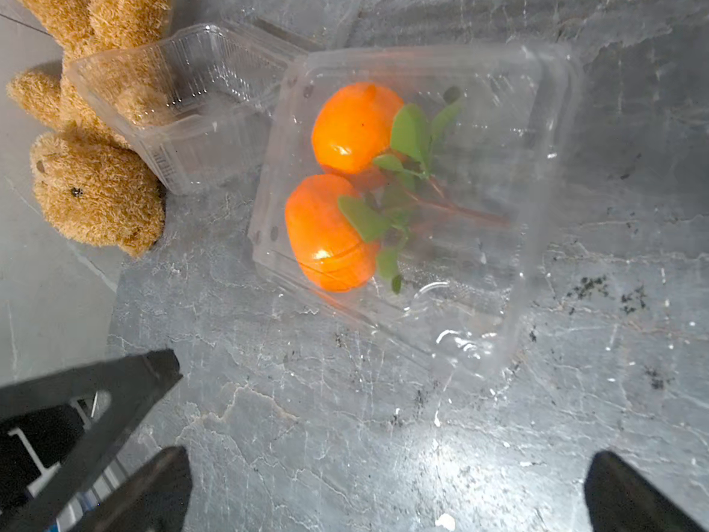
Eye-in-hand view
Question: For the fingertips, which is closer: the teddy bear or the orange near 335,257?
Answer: When the teddy bear and the orange near 335,257 are compared by distance to the fingertips, the closer is the orange.

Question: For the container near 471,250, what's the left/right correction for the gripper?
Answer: Lining my fingers up with the container near 471,250 takes a sideways move of 4.4 cm right.

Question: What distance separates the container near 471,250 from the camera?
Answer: The picture puts the container near 471,250 at a depth of 23.4 cm.

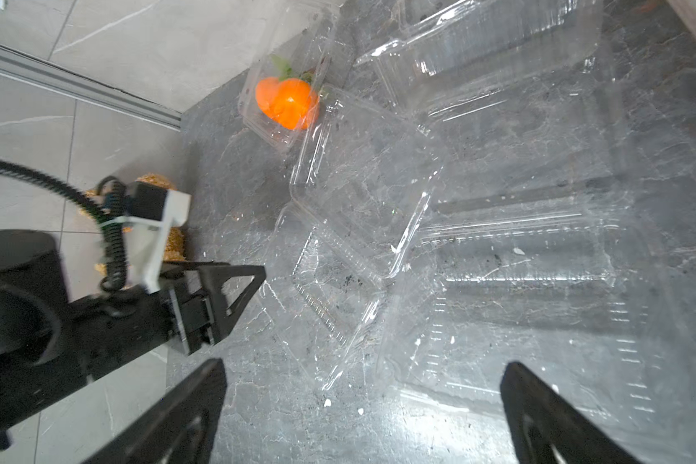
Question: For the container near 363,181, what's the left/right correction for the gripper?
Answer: Lining my fingers up with the container near 363,181 takes a sideways move of 0.7 cm left.

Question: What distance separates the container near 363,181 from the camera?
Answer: The picture puts the container near 363,181 at a depth of 35.6 cm.

